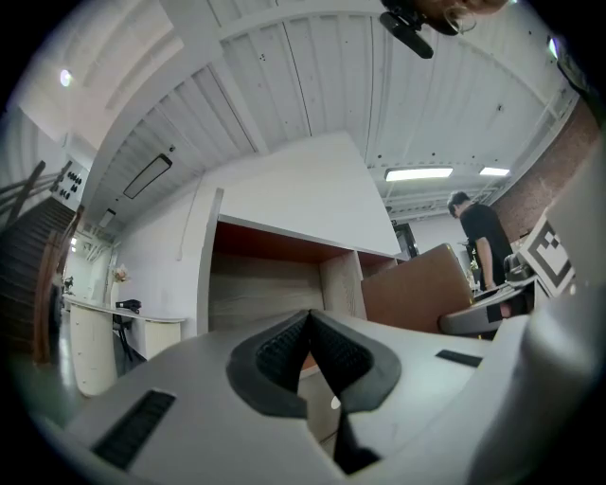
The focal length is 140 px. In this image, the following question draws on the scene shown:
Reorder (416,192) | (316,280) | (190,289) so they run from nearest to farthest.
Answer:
(316,280)
(190,289)
(416,192)

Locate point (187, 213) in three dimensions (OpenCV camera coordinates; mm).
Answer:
(-1405, -328, 1426)

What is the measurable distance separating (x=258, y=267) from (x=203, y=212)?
1.494 metres

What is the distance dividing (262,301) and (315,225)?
776 mm

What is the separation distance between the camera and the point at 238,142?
1443 mm

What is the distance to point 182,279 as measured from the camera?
1.103 metres

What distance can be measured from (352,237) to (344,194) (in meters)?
0.366

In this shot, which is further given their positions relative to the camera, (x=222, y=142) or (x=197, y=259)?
(x=222, y=142)

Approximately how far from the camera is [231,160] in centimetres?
162.3

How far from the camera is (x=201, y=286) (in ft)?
0.428

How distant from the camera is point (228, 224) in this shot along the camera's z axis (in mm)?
179

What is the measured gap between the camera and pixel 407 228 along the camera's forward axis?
10.822ft

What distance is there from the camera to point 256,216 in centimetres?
116.2

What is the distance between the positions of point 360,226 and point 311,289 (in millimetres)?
694

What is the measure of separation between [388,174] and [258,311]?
1.990m

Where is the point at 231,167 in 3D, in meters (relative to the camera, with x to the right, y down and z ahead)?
(-0.912, -0.919, 1.553)

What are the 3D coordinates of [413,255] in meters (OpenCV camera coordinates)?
(2.746, 0.368, 3.103)

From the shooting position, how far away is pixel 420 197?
7.834 feet

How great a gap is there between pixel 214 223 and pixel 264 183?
1.276m

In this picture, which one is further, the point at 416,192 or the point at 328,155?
the point at 416,192

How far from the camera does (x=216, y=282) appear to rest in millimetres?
245

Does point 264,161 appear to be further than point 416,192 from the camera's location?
No

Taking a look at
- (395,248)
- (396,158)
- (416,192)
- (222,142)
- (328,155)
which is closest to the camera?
(395,248)
